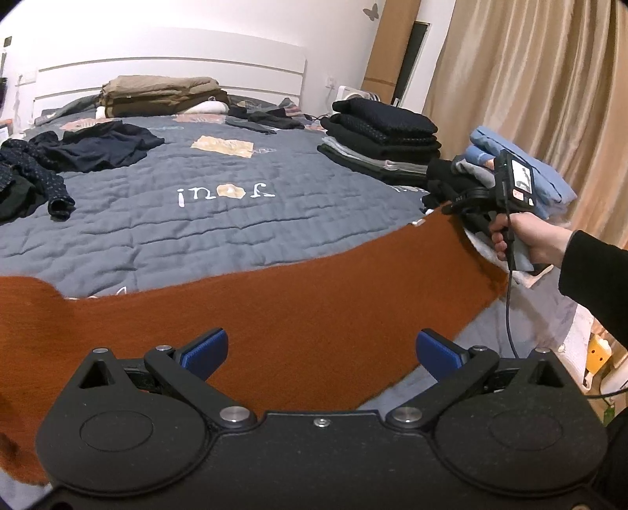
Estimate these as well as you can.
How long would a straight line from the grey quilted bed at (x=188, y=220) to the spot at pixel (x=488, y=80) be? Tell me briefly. Roughly 158 centimeters.
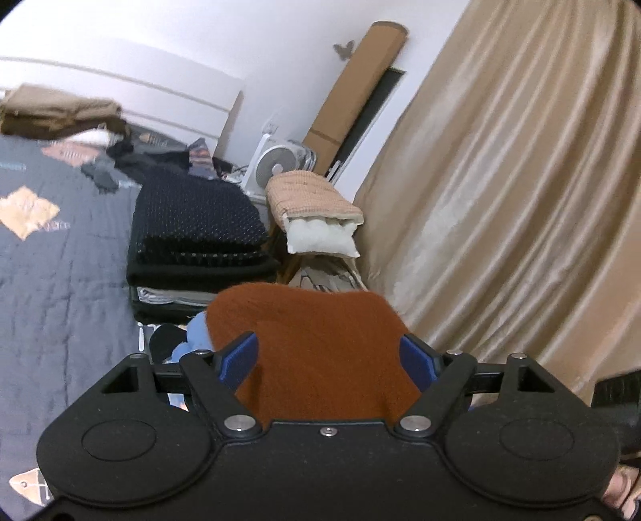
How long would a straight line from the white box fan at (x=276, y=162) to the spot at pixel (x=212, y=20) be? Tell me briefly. Roughly 88 centimeters.
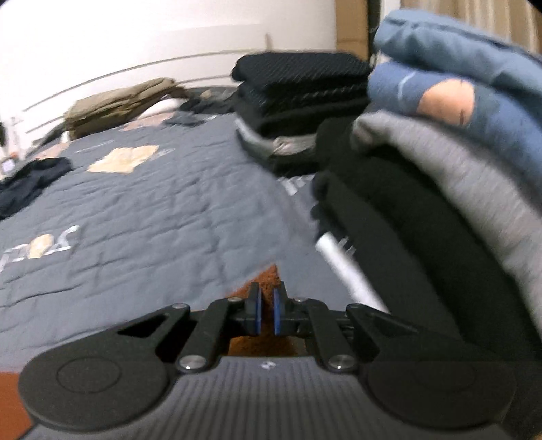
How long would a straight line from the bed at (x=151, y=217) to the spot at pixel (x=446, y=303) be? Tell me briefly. Roughly 34 centimeters.
